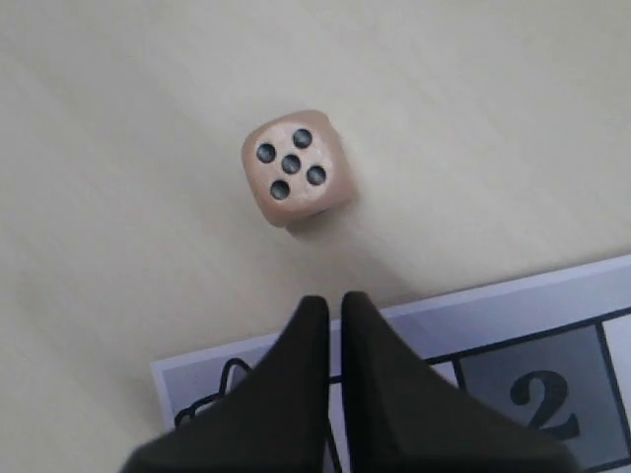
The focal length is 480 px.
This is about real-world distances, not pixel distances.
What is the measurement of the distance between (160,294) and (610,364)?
0.495 feet

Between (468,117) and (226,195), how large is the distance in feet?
0.284

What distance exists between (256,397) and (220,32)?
0.446 ft

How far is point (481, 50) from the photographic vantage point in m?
0.161

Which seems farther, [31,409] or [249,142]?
[31,409]

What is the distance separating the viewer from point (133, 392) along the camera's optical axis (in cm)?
17.4

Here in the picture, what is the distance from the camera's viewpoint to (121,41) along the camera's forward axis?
0.176 m

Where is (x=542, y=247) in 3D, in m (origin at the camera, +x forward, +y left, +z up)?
(0.158, -0.074, -0.010)

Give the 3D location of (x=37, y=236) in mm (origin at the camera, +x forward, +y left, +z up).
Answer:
(179, 101, -7)

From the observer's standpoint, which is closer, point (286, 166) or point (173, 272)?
point (286, 166)

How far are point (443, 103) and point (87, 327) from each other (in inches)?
5.80

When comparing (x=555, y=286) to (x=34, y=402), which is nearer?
(x=555, y=286)

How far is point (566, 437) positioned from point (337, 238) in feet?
0.316

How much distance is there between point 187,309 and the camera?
17.2cm

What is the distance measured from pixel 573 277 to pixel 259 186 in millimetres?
103

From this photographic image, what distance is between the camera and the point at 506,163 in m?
0.160

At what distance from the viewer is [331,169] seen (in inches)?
5.48

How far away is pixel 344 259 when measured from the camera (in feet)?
0.545

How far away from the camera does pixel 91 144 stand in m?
0.177

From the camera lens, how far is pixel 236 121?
0.560 feet

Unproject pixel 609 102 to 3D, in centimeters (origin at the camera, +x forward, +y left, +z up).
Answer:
(15.7, -9.4, 3.7)
